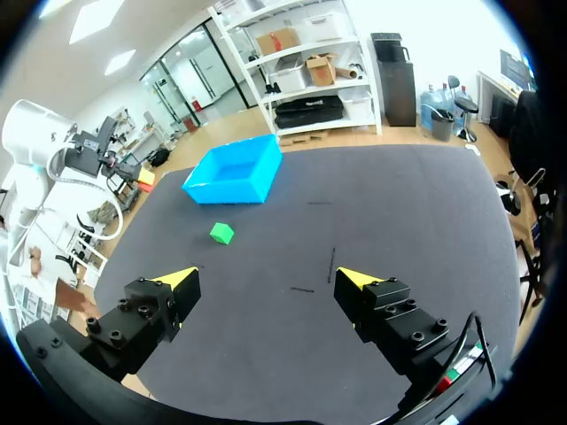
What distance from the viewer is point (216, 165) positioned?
1.812ft

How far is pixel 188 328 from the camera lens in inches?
10.36

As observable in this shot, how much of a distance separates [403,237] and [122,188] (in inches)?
162.07

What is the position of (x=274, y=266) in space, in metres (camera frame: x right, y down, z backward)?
(0.001, 0.099, -0.296)

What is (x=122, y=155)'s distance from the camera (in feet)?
10.602

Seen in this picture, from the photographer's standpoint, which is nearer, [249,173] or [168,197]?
[249,173]

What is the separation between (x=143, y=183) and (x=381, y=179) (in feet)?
1.469

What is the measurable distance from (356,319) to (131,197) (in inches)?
148.08

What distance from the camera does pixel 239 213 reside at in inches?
16.20

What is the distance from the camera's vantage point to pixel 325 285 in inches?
9.58

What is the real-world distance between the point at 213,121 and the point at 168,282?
4.451 m

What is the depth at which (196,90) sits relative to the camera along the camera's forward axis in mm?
3355

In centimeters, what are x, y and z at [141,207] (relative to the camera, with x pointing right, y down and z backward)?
(-58.2, 0.6, -68.0)

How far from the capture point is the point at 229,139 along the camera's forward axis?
2.640 meters

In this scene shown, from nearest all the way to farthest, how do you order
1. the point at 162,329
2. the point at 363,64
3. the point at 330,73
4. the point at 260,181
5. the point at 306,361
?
the point at 162,329
the point at 306,361
the point at 260,181
the point at 330,73
the point at 363,64

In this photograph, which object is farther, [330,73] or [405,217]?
[330,73]

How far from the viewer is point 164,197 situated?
0.633 m

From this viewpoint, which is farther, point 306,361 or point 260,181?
point 260,181

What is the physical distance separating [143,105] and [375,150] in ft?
17.071

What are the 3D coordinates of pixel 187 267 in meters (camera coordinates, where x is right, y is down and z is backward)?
(-0.187, 0.134, -0.363)

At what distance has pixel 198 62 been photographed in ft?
9.212

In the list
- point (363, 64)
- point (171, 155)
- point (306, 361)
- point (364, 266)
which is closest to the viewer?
point (306, 361)

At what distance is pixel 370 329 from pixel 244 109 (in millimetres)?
4095
